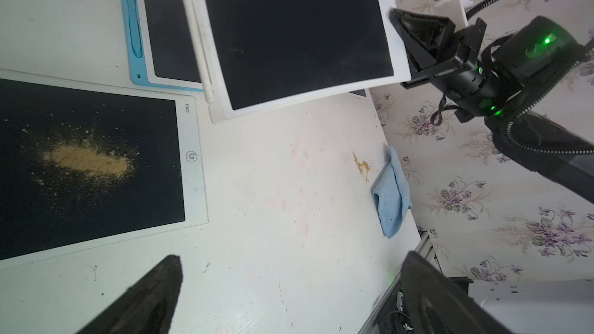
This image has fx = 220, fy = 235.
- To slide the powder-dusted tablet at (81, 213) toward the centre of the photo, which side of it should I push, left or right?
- Left
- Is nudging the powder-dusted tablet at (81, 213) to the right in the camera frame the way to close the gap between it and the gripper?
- Yes
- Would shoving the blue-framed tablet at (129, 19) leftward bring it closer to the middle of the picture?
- No
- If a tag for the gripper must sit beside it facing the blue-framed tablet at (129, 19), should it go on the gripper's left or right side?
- Left
